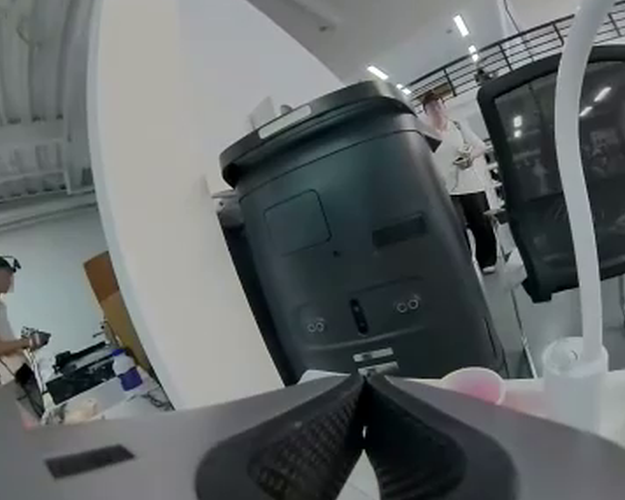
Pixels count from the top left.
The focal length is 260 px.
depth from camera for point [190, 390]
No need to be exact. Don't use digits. Fifty-three centimetres.
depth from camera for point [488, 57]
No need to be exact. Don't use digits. Three hundred seventy-one centimetres.
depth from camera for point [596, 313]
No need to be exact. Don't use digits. Twelve centimetres.
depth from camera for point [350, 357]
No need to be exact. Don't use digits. Sixty-two centimetres.
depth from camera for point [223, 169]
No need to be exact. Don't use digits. Sixty-five centimetres.
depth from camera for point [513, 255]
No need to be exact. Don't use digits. Sixty-five centimetres.
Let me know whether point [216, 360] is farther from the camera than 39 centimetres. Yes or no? Yes.
